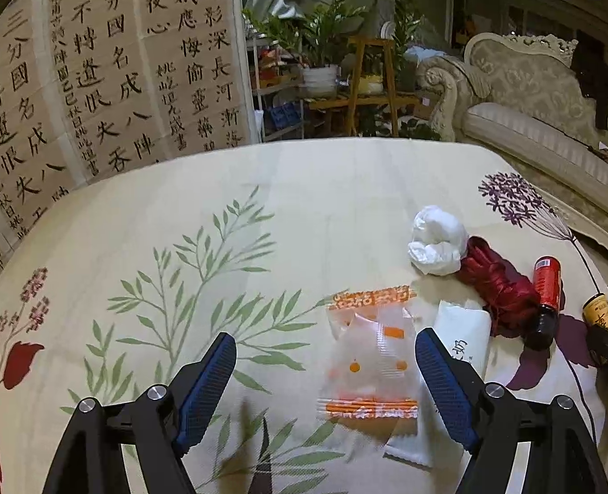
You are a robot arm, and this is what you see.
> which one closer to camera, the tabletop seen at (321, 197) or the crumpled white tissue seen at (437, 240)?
crumpled white tissue
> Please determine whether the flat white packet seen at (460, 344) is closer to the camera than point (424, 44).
Yep
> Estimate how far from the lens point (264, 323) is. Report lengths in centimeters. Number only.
15.4
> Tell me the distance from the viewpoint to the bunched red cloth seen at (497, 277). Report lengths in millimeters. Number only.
137
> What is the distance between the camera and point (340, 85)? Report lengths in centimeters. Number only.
103.5
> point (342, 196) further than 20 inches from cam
Nope
